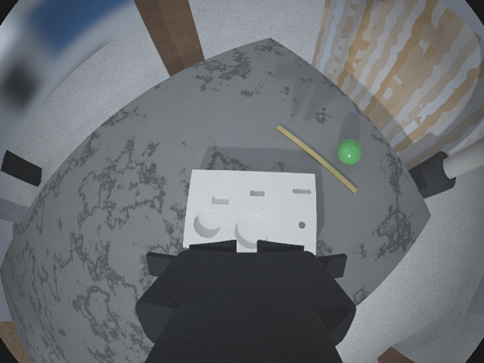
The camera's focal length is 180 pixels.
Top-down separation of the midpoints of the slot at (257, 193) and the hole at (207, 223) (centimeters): 7 centimetres
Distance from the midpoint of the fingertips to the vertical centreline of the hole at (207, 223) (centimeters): 6 centimetres
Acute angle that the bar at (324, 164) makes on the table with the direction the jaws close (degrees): 43°
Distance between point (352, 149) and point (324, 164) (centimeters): 5 centimetres
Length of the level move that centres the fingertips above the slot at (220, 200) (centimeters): 6 centimetres
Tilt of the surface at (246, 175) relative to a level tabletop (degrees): 0°
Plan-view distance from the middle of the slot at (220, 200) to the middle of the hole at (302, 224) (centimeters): 11 centimetres
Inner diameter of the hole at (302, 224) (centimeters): 1 centimetre
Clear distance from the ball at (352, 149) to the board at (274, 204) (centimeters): 5 centimetres
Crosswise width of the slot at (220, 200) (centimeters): 1 centimetre
